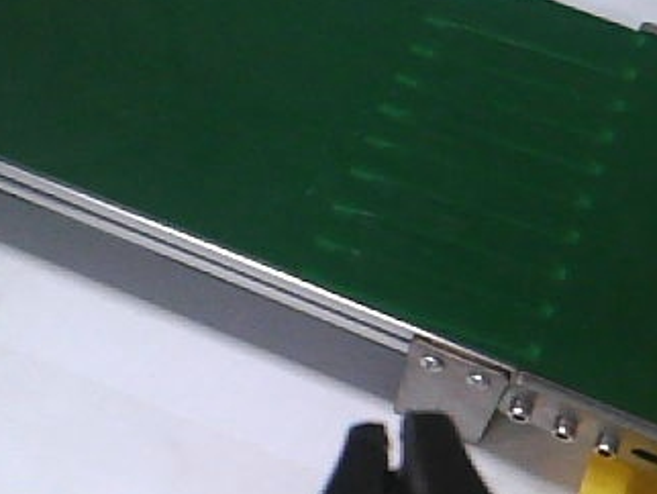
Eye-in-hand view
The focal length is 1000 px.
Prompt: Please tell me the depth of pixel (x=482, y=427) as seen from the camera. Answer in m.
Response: Around 0.351 m.

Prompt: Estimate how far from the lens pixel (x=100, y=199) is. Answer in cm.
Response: Estimated at 33.3 cm.

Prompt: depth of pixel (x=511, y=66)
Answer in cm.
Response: The camera is 36.4 cm from pixel (x=511, y=66).

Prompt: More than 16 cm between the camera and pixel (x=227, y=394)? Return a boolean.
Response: true

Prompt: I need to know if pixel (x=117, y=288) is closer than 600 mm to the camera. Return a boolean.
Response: true

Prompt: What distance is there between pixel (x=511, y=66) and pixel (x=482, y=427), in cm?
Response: The distance is about 13.1 cm.

